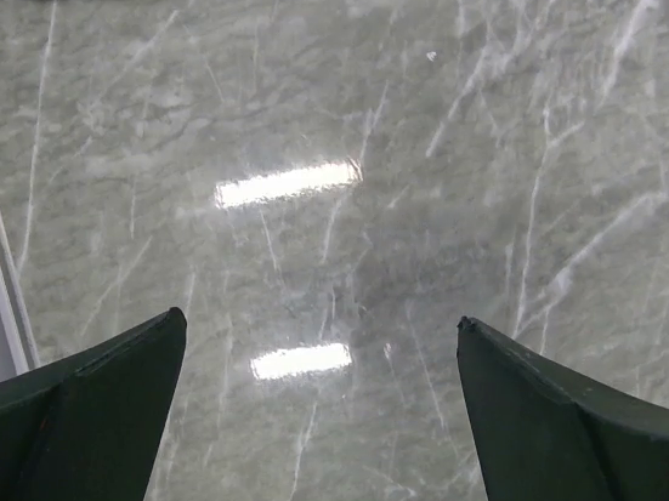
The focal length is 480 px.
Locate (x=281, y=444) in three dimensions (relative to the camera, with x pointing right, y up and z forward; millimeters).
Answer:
(-40, -147, 354)

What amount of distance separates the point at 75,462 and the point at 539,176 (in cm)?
32.1

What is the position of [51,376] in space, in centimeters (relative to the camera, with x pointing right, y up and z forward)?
(-5.5, -2.5, 9.1)

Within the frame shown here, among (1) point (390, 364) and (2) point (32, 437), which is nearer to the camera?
(2) point (32, 437)

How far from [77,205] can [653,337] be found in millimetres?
427

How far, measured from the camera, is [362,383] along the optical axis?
0.35 metres

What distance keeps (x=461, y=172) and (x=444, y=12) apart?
107 millimetres

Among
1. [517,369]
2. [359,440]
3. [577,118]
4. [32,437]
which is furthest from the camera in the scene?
[359,440]

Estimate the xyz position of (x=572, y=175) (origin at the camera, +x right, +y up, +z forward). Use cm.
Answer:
(16.5, 5.2, 32.8)

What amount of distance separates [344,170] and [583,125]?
6.55 inches

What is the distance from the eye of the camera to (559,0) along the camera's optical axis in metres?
0.32

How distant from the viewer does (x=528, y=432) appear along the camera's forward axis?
0.09 metres

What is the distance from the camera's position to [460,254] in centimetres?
33.6

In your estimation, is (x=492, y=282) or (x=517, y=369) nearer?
(x=517, y=369)

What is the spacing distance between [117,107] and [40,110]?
0.182 feet

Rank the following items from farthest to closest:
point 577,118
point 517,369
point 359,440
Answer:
1. point 359,440
2. point 577,118
3. point 517,369

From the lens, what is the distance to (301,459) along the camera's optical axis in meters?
0.35

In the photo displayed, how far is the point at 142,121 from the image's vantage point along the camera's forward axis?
33.6 centimetres

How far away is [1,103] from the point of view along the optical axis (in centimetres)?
33.9

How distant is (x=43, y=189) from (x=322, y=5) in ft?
0.78

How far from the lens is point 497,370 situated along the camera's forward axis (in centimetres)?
11.1

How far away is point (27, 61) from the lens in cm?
33.5
